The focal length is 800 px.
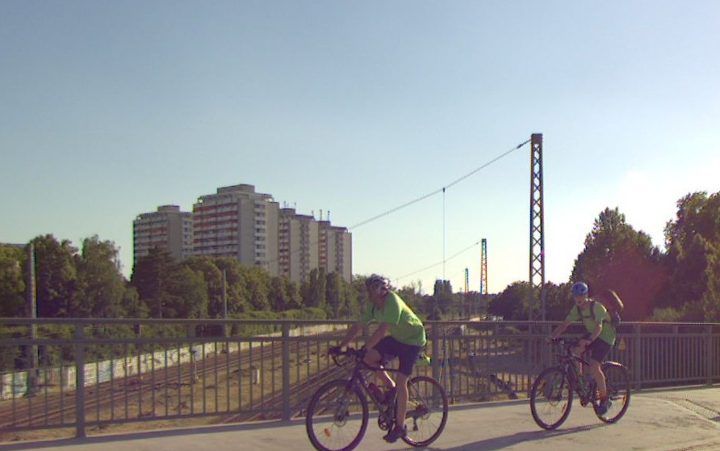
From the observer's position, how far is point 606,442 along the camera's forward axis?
7.98 m

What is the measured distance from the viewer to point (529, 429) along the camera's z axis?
8911mm

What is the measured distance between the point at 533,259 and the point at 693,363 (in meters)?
12.7

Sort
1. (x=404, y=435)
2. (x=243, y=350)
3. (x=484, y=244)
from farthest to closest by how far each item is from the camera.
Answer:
(x=484, y=244), (x=243, y=350), (x=404, y=435)

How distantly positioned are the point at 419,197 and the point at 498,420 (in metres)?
19.1

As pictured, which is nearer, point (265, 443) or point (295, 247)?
point (265, 443)

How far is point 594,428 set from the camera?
887 centimetres

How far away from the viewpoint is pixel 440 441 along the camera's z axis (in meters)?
8.09

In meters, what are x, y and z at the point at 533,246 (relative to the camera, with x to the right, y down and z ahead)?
(6.09, 0.69, 27.40)

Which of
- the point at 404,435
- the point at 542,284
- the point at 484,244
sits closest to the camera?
the point at 404,435

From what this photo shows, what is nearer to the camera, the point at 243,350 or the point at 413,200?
the point at 243,350

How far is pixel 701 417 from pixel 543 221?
18.0 meters

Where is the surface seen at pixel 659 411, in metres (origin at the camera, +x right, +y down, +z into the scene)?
(4.07, 2.41, 10.32)

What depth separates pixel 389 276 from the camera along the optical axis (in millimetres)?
7729

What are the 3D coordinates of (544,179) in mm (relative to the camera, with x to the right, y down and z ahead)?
(6470, -1549, 27599)

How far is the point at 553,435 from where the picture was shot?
27.7 ft

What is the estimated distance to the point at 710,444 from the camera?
25.4 ft

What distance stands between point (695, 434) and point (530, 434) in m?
1.87

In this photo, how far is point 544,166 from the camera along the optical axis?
90.7ft

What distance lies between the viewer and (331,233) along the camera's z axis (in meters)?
28.4

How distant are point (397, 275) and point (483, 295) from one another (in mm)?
66040

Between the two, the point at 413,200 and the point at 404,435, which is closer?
the point at 404,435

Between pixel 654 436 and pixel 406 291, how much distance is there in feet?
10.5
